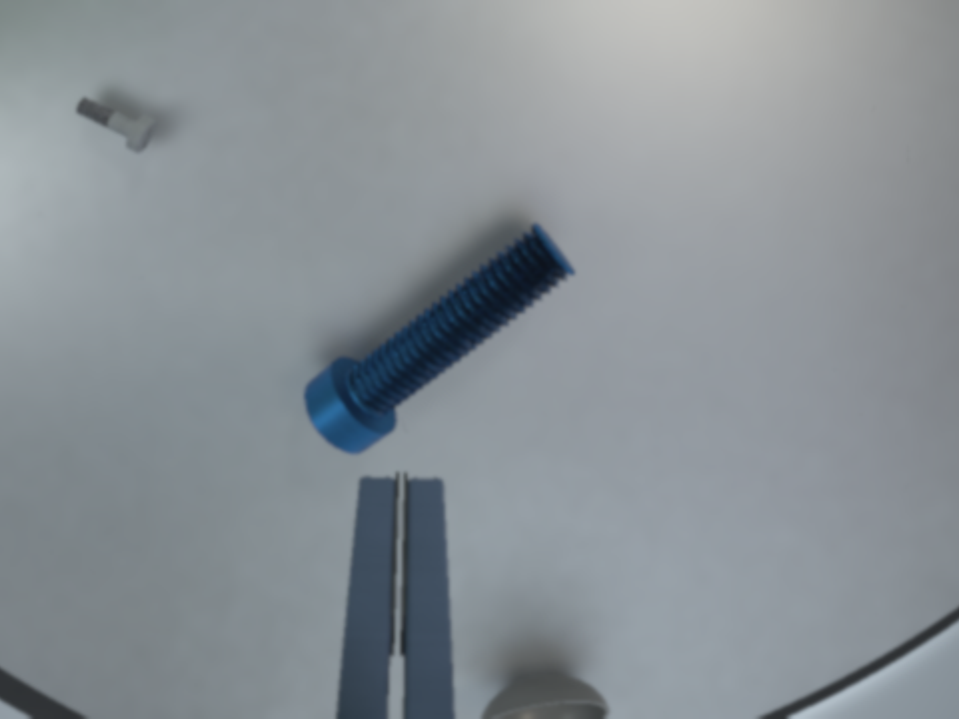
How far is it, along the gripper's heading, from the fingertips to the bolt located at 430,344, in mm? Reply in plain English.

The approach-axis offset between the TCP and the bolt located at 430,344 is 64 mm.

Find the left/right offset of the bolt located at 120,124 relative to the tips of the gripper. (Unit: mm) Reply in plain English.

The arm's lateral step to align the jaws with the bolt located at 120,124 is 84 mm to the left.

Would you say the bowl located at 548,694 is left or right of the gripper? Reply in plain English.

Horizontally, the bowl is offset from the gripper to the right.

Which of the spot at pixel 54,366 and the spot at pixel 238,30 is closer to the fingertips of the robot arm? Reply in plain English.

For the spot at pixel 54,366 versus the spot at pixel 238,30, the item nearer the tool tip is the spot at pixel 238,30.

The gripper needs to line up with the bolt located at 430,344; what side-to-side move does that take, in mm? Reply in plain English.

The sideways correction needed to align the end effector with the bolt located at 430,344 is 8 mm to the right.

